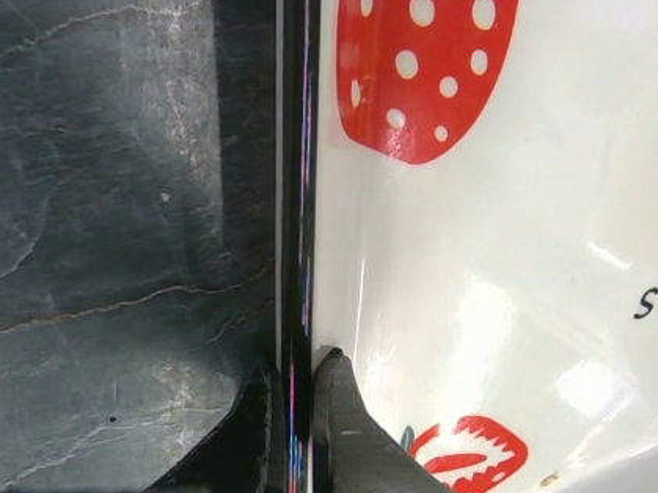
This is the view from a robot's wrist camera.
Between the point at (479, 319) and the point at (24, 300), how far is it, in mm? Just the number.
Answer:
107
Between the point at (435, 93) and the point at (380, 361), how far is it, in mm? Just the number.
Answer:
65
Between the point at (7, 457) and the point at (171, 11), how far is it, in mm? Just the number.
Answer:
90
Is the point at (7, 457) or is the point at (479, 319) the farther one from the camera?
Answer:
point at (479, 319)
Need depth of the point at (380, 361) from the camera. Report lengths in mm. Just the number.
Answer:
161
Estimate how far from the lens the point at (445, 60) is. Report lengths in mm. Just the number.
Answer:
127
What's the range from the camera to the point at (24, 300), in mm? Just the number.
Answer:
115
